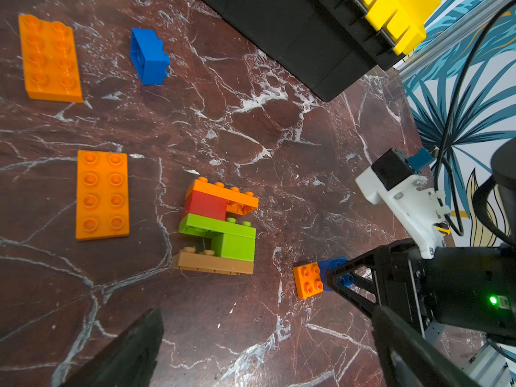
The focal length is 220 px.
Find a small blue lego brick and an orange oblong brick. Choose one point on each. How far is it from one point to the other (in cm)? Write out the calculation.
Small blue lego brick: at (147, 55), depth ≈ 19.6 cm
Orange oblong brick: at (242, 203), depth ≈ 20.6 cm
Gap across the image ≈ 15.1 cm
Depth gap = 20.6 - 19.6 = 1.0 cm
Distance = √(gap across the image² + depth gap²) = √(15.1² + 1.0²) = 15.1 cm
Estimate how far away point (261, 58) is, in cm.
33.1
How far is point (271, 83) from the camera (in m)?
0.33
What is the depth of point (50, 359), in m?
0.14
